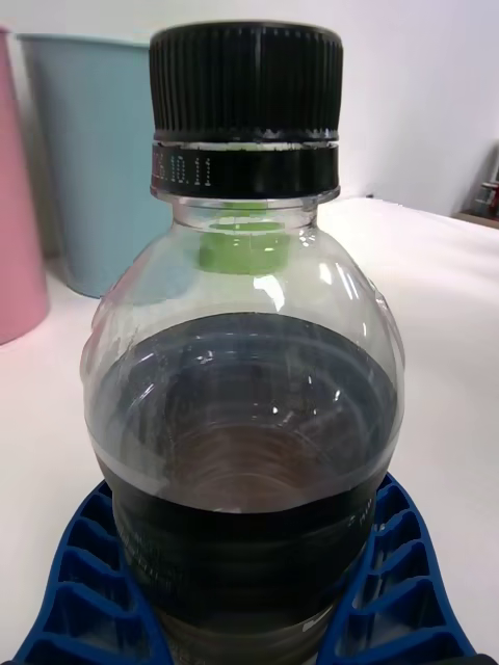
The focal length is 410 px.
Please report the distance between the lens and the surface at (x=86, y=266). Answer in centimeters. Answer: Roughly 40.7 cm from the viewpoint.
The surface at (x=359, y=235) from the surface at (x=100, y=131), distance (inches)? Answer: They're about 18.4 in apart.
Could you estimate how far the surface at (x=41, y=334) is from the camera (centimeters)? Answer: 36.0 cm, roughly.
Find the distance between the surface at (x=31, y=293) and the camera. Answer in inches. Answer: About 14.0 in.
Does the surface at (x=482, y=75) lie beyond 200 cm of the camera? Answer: No
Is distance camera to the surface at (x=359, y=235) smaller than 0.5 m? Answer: No
